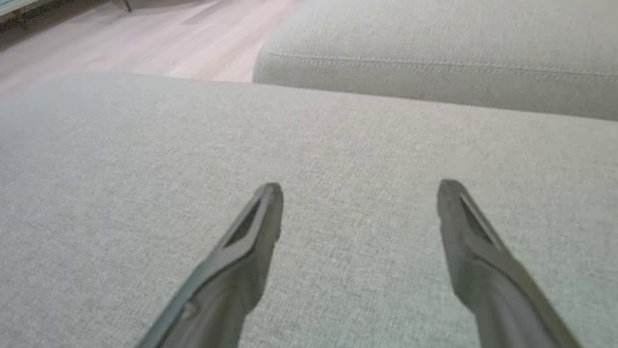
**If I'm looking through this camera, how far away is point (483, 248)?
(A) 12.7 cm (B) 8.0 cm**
B

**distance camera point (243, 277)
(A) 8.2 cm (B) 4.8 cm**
A

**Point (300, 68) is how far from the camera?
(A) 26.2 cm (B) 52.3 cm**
B

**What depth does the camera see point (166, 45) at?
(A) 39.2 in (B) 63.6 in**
B

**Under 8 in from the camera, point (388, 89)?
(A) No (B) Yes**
A

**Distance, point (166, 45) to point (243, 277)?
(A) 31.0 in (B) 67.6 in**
B

